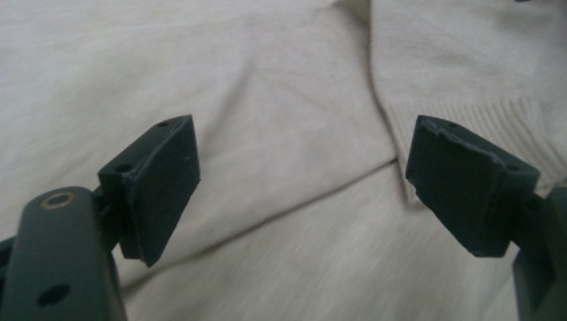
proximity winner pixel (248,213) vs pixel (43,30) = pixel (248,213)
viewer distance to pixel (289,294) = 12.2 cm
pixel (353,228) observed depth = 14.1 cm
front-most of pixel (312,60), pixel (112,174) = pixel (112,174)
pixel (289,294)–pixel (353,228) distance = 4.4 cm
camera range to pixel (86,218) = 6.1 cm
